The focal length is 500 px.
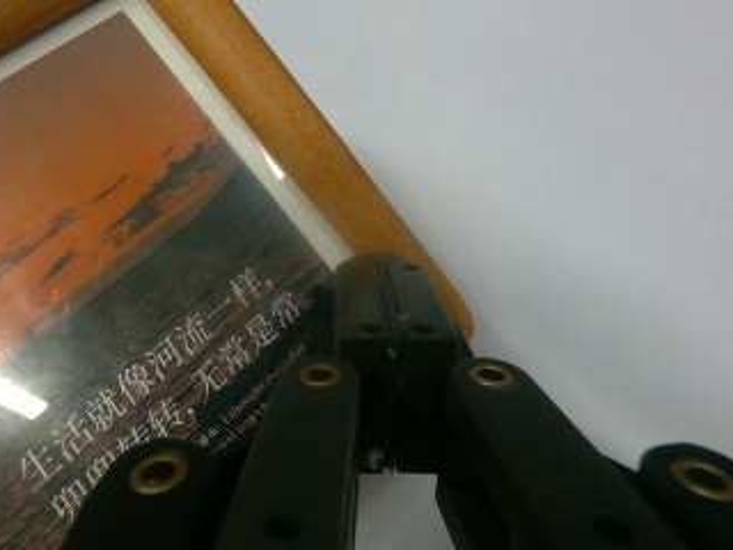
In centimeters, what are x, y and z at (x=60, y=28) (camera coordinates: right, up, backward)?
(-6.6, 5.3, -10.2)

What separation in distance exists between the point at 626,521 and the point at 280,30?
21.2 cm

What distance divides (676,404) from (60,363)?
0.460 feet

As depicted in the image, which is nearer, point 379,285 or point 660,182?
point 379,285

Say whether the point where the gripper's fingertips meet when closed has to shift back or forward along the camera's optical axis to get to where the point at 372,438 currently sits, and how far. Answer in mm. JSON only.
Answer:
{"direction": "back", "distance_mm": 34}

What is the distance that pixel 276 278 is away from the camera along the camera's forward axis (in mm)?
107

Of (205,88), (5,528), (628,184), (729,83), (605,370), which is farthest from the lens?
(729,83)

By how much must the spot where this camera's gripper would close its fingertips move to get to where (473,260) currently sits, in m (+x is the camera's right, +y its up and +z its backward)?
(0.031, 0.011, -0.036)

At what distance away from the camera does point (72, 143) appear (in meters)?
0.099

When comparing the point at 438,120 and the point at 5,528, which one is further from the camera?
the point at 438,120

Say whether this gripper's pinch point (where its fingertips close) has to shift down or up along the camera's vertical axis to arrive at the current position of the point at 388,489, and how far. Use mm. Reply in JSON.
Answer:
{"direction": "down", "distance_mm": 36}

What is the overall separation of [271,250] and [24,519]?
6.9 centimetres

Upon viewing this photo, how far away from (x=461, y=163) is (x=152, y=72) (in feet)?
0.326

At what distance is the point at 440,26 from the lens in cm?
20.4

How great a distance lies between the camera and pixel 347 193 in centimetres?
11.5

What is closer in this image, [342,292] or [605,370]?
[342,292]

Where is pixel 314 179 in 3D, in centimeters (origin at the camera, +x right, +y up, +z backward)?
(-1.2, 2.2, -11.4)

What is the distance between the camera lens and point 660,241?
5.93 inches

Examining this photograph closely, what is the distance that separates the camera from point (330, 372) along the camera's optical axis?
7.2 cm

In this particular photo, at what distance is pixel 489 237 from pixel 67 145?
0.114 metres

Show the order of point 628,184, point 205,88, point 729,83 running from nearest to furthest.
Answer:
point 205,88
point 628,184
point 729,83

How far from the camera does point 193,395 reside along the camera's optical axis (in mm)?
96

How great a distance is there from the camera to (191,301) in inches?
3.94

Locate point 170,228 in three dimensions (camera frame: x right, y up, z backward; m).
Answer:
(-0.042, 0.010, -0.103)

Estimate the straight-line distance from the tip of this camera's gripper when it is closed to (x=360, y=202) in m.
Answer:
0.023

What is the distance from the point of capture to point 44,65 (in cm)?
9.9

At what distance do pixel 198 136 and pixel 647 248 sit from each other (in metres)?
0.127
